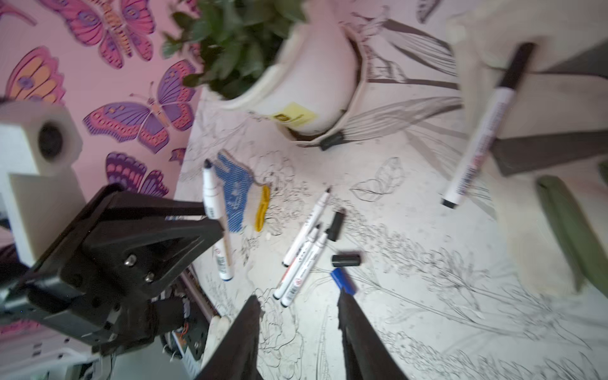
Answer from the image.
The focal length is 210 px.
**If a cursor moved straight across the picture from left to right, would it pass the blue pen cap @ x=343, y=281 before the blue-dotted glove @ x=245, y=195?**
No.

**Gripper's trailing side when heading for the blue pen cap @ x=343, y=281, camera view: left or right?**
Left.

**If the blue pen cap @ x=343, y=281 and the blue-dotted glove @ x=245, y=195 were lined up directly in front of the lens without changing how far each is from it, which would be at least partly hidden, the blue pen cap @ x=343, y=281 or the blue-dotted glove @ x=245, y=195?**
The blue-dotted glove.

